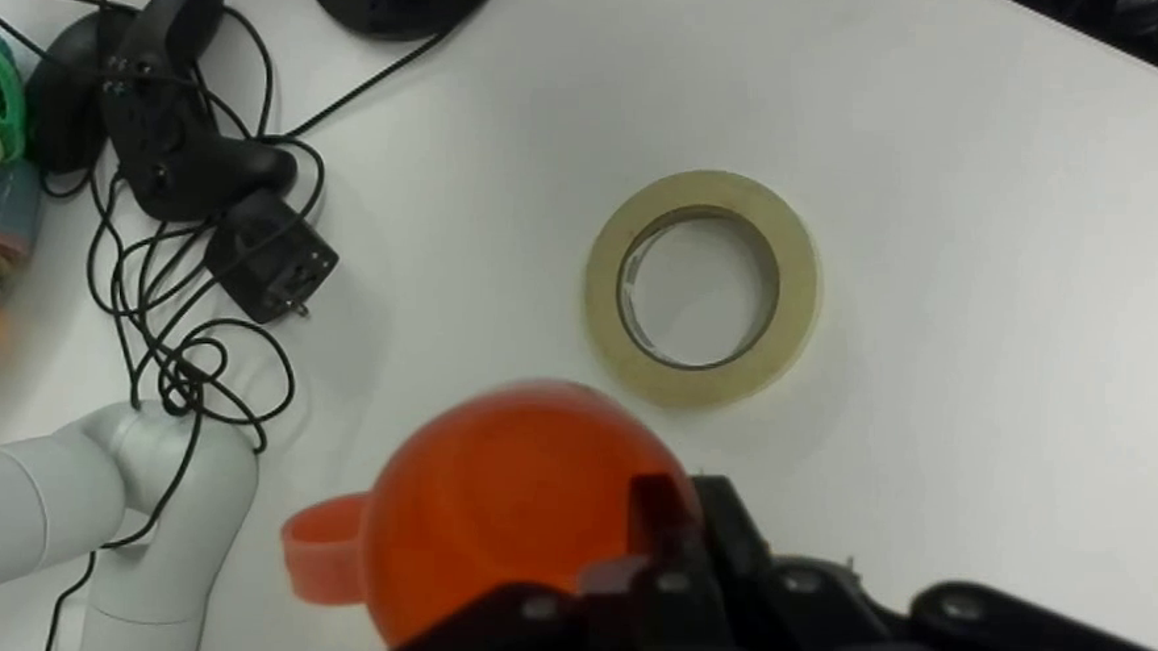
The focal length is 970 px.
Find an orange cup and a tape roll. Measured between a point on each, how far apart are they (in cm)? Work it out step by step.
Orange cup: pixel (491, 510), depth ~ 17.3 cm
Tape roll: pixel (696, 195), depth ~ 47.1 cm
Gap across the image ~ 15.9 cm
Depth gap = 47.1 - 17.3 = 29.8 cm
Distance = sqrt(gap across the image**2 + depth gap**2) = sqrt(15.9**2 + 29.8**2) = 33.8 cm
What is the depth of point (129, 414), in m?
0.565
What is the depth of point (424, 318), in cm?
55.8
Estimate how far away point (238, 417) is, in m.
0.595
